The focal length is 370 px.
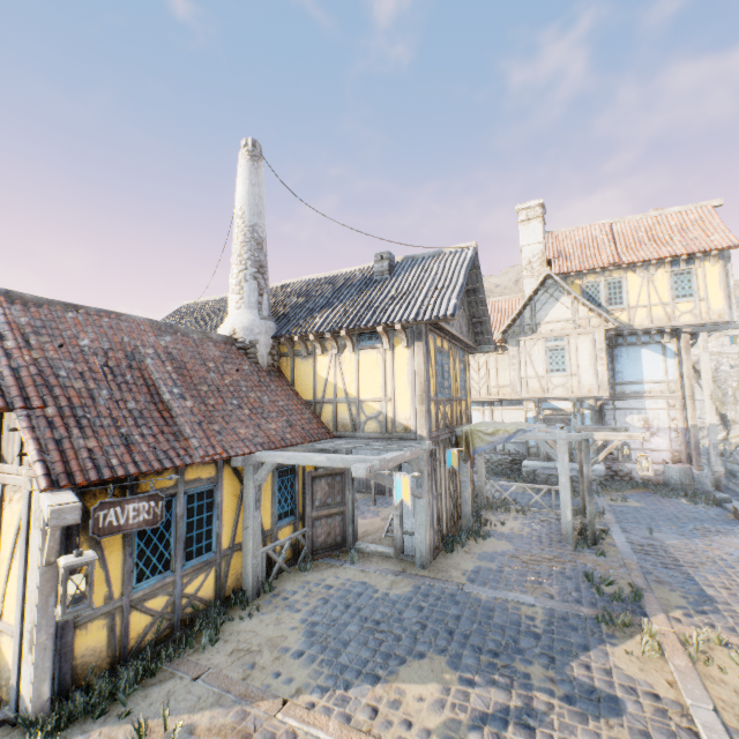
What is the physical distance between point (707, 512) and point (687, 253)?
1034 cm

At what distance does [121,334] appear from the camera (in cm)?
728

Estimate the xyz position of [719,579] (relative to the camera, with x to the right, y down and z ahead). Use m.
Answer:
(7.51, 4.49, 7.92)

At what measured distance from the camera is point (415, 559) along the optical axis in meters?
9.02

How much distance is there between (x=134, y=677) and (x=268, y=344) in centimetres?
753

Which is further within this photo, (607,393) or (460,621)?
(607,393)

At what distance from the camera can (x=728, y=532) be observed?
10.6 m

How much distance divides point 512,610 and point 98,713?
21.3ft

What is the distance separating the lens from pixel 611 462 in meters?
17.0

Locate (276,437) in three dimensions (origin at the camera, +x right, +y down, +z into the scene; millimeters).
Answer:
(-2119, 1540, 8422)

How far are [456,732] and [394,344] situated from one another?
7285 millimetres

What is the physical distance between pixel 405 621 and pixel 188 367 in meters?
6.71

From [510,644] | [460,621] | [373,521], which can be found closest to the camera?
[510,644]

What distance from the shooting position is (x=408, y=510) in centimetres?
924

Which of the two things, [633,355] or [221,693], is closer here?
[221,693]

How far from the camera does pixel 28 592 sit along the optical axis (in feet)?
15.5

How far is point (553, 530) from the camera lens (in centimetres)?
1105

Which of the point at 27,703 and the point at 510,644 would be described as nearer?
the point at 27,703

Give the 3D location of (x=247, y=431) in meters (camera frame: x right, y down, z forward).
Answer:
(-2.60, 1.32, 7.90)

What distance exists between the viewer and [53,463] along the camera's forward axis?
4.68 meters

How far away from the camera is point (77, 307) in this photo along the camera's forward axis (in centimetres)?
696

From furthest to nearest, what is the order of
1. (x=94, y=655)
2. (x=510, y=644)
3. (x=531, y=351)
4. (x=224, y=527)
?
(x=531, y=351) → (x=224, y=527) → (x=510, y=644) → (x=94, y=655)

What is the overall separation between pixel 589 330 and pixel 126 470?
17992 millimetres
